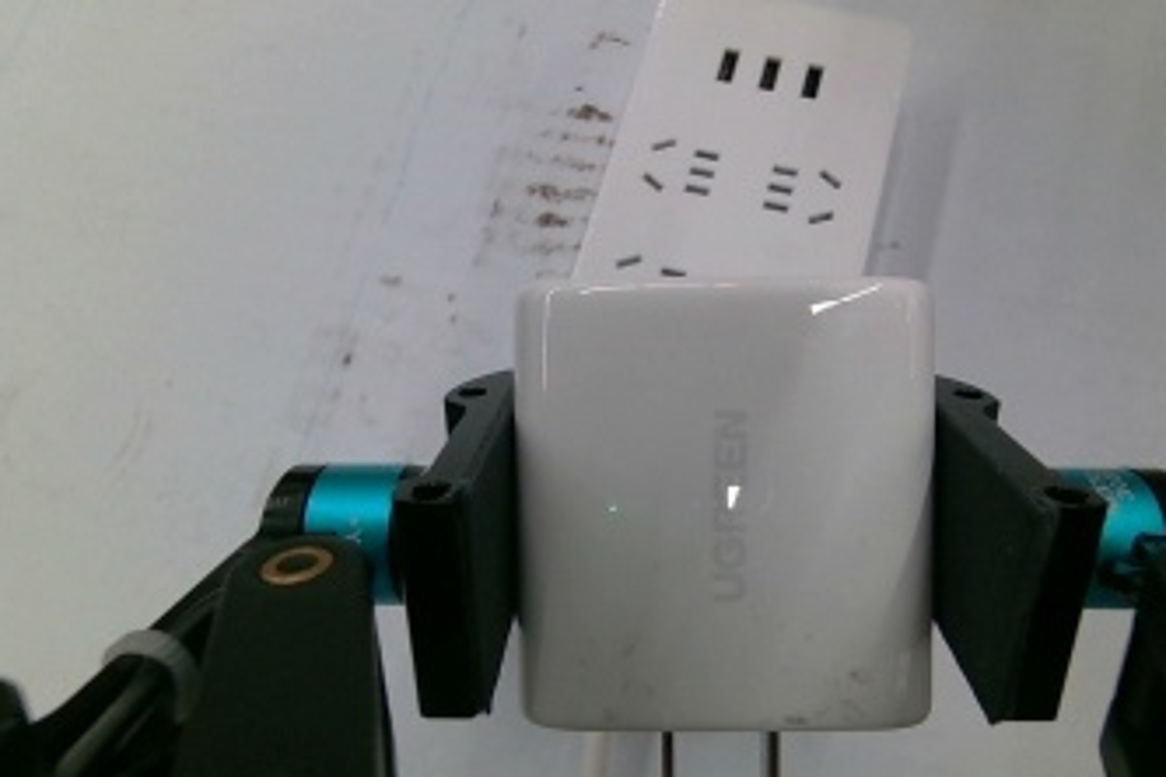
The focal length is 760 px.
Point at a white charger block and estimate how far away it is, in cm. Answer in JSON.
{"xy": [723, 397], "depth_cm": 8.9}
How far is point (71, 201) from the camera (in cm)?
28.9
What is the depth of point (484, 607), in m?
0.08
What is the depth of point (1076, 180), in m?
0.26
